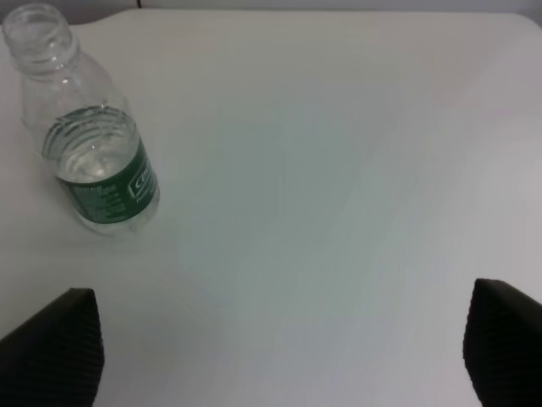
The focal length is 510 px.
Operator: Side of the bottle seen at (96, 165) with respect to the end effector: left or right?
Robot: Should be left.
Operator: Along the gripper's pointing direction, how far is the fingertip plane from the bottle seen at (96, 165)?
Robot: 7.4 in.
